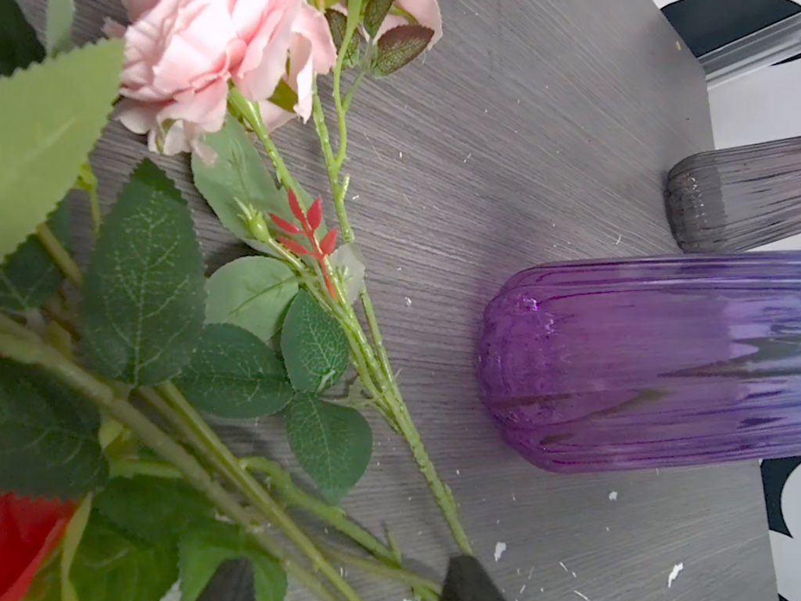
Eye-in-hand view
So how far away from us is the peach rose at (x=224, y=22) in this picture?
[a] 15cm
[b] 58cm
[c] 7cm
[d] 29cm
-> a
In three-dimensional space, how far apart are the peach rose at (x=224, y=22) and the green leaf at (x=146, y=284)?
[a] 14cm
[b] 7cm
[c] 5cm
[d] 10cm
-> b
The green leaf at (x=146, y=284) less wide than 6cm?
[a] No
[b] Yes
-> b
